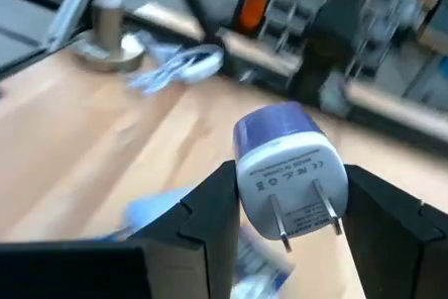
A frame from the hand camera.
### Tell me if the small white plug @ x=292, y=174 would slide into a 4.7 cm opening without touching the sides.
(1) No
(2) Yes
2

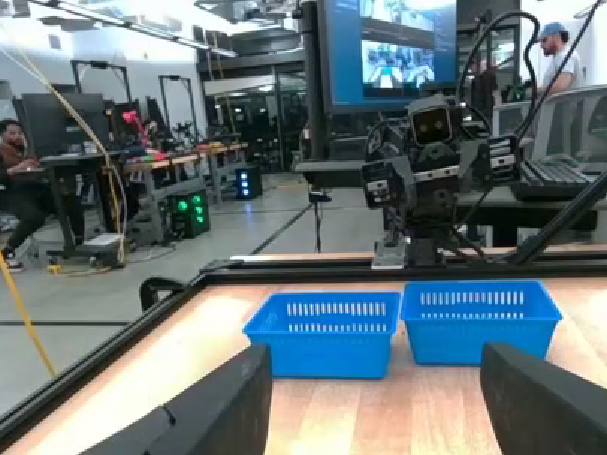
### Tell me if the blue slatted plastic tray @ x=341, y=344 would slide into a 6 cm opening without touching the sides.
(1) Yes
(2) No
2

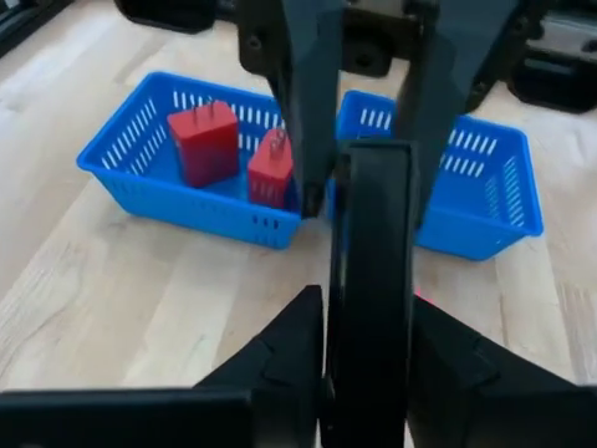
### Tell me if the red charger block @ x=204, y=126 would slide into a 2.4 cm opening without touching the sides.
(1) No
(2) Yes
1

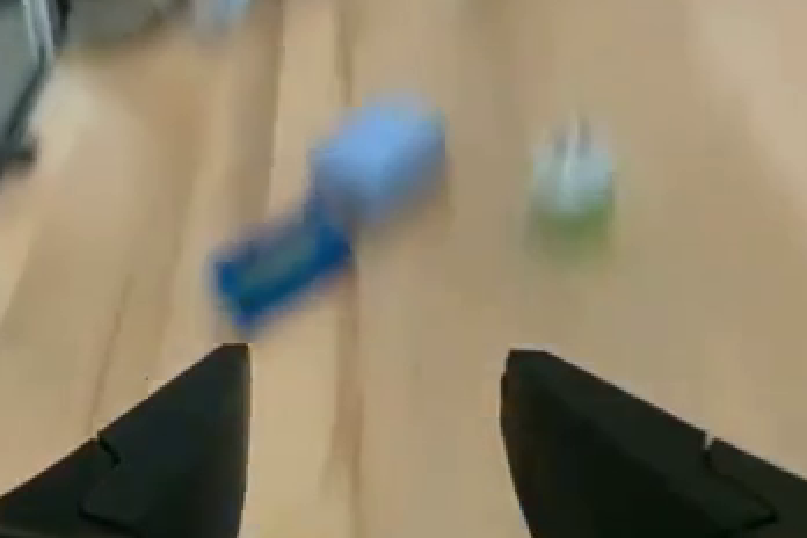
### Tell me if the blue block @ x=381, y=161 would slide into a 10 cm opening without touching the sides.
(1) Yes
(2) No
1

